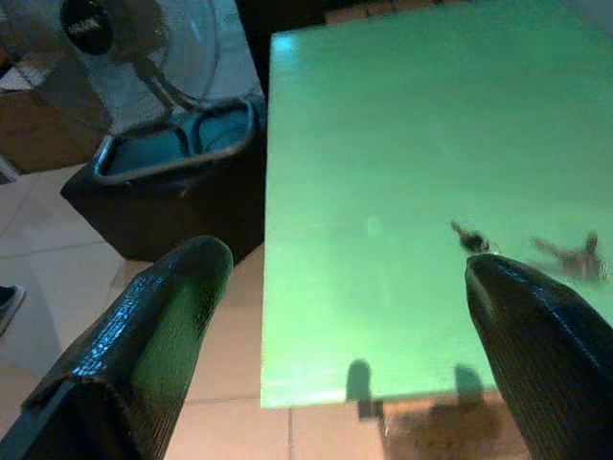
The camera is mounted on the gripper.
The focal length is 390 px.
The 3D distance between the spot at pixel (502, 144) and the spot at pixel (549, 173) comes to 59 millimetres.
The camera is separated from the spot at pixel (549, 173) by 375 millimetres.
The depth of the spot at pixel (201, 264) is 87 millimetres.
Between the spot at pixel (439, 400) and the spot at pixel (351, 130), the distance is 307 millimetres.
The 3D distance between the spot at pixel (201, 264) and the spot at pixel (510, 172) comes to 378 millimetres.
